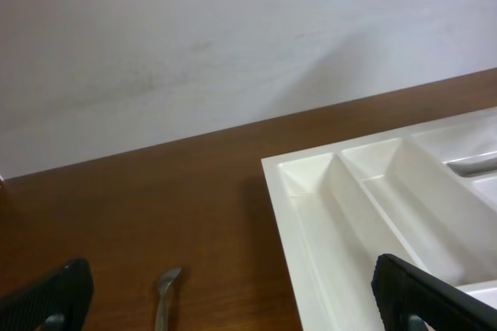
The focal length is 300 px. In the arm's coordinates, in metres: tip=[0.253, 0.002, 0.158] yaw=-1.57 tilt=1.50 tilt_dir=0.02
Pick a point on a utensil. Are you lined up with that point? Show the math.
Utensil: pixel (169, 276)
Going straight down, the gripper lands: below the picture
Offset right in the picture ~ -0.109 m
Offset up in the picture ~ 0.149 m
Picture right, in the arm's axes = (cos(yaw), sin(yaw)) = (cos(-1.57), sin(-1.57)) = (0.001, -1.000)
Picture up, in the arm's axes = (-sin(yaw), cos(yaw)) = (1.000, 0.001)
Move = offset right * picture right + offset up * picture up = -0.109 * (0.001, -1.000) + 0.149 * (1.000, 0.001) = (0.149, 0.109) m
Goal = tip + move = (0.253, 0.002) + (0.149, 0.109) = (0.402, 0.111) m
Distance to move = sqrt(0.149**2 + 0.109**2) = 0.185 m
Lined up (within 0.02 m)? 0.185 >= 0.02, so no
